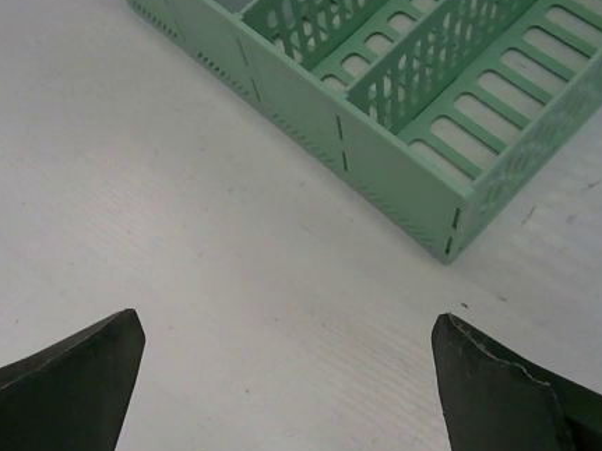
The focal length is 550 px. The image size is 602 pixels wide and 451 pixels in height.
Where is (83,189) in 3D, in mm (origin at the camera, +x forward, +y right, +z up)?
(384, -151, 25)

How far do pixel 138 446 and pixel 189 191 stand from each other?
6.41 inches

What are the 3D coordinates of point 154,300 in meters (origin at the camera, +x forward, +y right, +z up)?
(0.341, -0.092, -0.047)

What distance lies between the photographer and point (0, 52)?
0.450 m

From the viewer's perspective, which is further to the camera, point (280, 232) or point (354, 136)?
point (280, 232)

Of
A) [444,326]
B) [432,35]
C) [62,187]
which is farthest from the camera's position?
[62,187]

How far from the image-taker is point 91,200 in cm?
37.9

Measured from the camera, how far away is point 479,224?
0.303m

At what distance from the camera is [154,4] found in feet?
1.288

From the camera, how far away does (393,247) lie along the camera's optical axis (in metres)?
0.332

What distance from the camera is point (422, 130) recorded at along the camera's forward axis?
0.356m

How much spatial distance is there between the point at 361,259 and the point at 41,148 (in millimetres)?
248

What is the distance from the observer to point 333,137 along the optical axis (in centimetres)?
31.4

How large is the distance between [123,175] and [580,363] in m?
0.310

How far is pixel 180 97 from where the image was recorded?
40.3cm

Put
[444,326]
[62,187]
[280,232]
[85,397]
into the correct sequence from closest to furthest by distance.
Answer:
[85,397], [444,326], [280,232], [62,187]

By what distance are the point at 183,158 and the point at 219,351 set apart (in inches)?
5.43

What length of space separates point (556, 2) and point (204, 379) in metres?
0.342

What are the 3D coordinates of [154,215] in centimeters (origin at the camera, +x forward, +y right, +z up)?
(36.6, -9.7, 0.6)

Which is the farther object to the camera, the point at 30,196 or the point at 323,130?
the point at 30,196

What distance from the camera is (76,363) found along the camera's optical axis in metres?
0.109

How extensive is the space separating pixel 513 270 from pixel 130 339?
0.789ft

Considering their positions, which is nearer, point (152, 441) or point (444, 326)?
point (444, 326)
